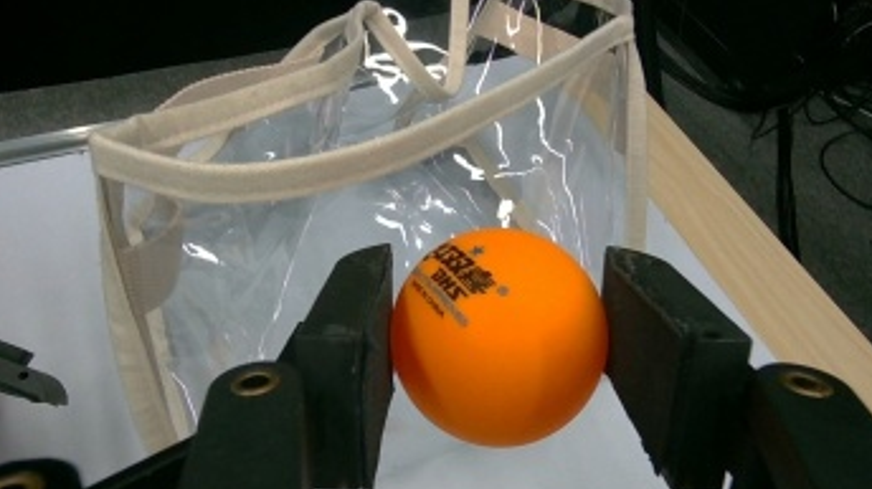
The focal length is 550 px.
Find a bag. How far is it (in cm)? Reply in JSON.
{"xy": [439, 122], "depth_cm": 15.1}
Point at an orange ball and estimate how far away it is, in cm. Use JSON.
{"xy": [500, 338], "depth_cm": 7.1}
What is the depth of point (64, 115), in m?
1.16
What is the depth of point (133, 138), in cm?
14.4
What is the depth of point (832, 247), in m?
1.29
